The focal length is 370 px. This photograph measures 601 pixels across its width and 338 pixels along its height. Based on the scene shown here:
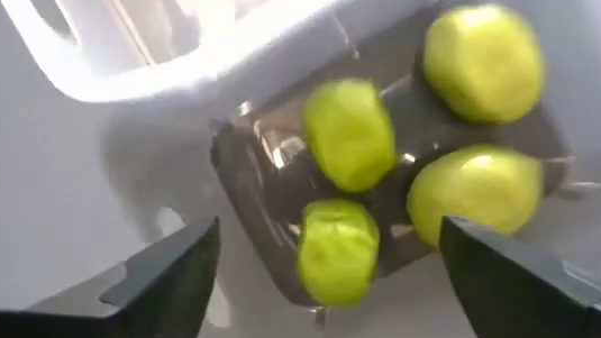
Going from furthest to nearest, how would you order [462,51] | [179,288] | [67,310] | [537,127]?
1. [537,127]
2. [462,51]
3. [179,288]
4. [67,310]

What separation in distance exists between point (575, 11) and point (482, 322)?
7.64 inches

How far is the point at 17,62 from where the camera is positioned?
23.2 centimetres

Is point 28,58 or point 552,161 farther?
point 28,58

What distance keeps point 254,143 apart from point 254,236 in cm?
5.5

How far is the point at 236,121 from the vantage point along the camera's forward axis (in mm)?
214

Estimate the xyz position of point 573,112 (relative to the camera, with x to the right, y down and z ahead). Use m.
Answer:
(0.145, -0.030, 0.190)

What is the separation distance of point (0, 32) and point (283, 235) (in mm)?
220

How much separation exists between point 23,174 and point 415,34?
0.254m

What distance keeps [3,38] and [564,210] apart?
0.347 metres

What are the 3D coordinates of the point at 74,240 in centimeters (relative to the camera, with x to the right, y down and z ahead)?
(-14.3, 4.6, 23.1)

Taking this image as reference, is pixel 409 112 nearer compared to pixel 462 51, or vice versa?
pixel 462 51

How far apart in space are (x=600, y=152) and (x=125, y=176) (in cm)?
26.9

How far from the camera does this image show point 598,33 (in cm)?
19.3

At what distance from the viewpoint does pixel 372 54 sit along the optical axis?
0.659 ft

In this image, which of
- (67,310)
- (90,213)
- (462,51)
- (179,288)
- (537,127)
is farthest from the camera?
(90,213)

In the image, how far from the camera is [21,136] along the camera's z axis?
9.16 inches

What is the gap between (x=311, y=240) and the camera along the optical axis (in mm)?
171

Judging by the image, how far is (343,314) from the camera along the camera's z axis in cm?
20.8

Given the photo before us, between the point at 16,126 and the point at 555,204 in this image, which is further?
the point at 16,126

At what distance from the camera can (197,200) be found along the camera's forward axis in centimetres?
22.0

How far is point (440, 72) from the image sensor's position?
0.169 meters

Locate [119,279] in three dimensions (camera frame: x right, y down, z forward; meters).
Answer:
(-0.034, 0.020, 0.068)
